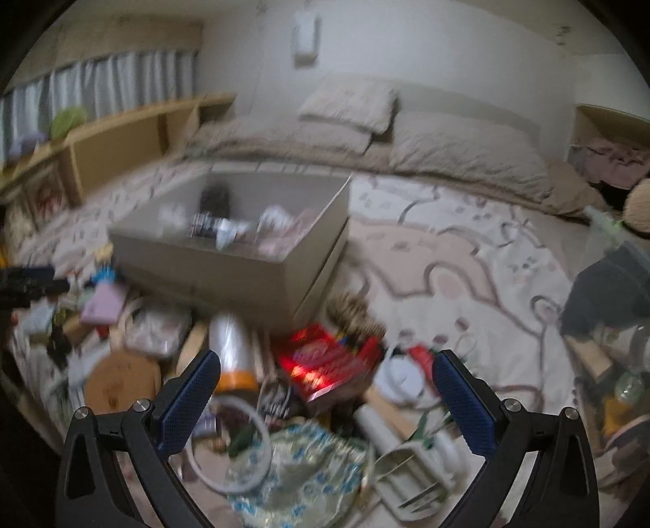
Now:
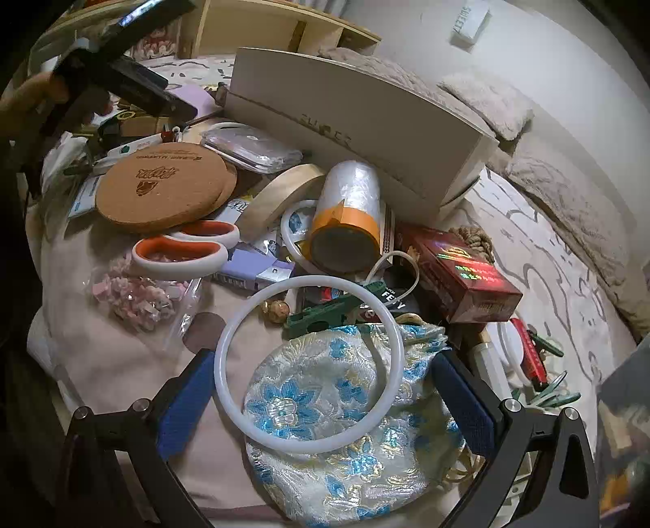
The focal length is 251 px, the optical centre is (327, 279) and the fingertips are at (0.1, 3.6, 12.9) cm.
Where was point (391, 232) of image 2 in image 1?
[268, 351]
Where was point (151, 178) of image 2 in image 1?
[113, 393]
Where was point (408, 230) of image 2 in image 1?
[276, 349]
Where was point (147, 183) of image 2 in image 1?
[113, 400]
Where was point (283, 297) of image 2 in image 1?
[220, 435]
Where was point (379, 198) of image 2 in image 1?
[245, 340]
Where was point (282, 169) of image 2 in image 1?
[181, 343]
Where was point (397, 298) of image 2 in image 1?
[283, 407]
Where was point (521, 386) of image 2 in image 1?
[435, 403]
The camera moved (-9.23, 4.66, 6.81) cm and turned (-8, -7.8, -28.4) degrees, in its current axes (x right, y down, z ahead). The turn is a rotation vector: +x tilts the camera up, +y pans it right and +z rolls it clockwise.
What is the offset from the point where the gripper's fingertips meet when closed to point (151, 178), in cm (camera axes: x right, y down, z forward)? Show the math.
Same point in image 1: (113, 393)
Lens distortion: too large to triangulate
Estimated depth ≈ 12.4 cm
Right of the camera ≈ -11.5 cm
Down from the camera ≈ -6.6 cm
Offset = (right, down, depth) - fingertips = (-11.5, -6.6, 12.4) - (0.1, 3.6, 12.9) = (-11.6, -10.2, -0.5) cm
Is that point where the fingertips would close? no
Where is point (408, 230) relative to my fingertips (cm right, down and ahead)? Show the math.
Same point in image 1: (276, 349)
Lens distortion: too large to triangulate
Estimated depth ≈ 17.0 cm
Right of the camera ≈ 5.8 cm
Down from the camera ≈ -3.5 cm
Offset = (right, down, depth) - fingertips = (5.8, -3.5, 17.0) - (0.1, 3.6, 12.9) = (5.7, -7.1, 4.1) cm
Is that point where the fingertips would close? no
